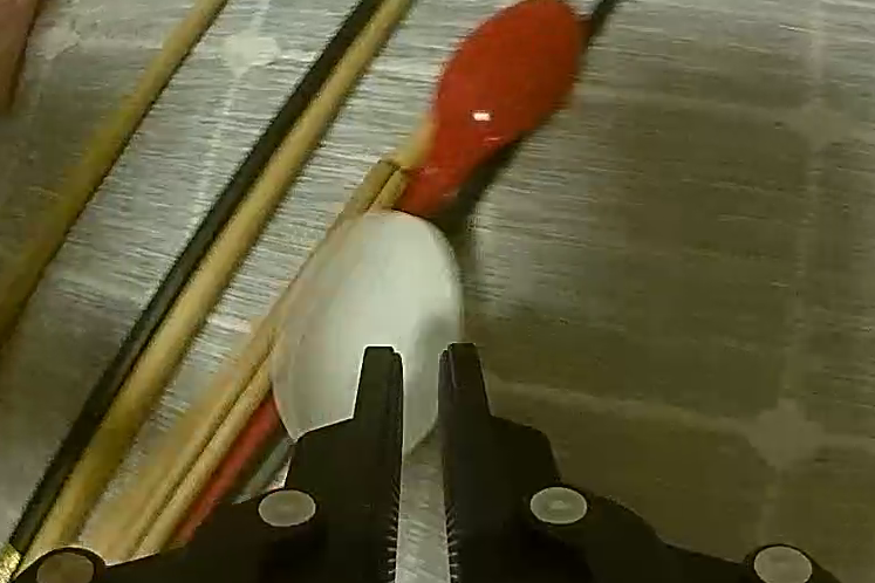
The white spoon at (371, 310) stays where it is. Does the red spoon at (501, 88) need to move up or down in the image to get there? Format: JSON
Answer: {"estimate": "down"}
Does the red spoon at (501, 88) have a width above 1 centimetre? Format: JSON
Answer: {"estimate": true}
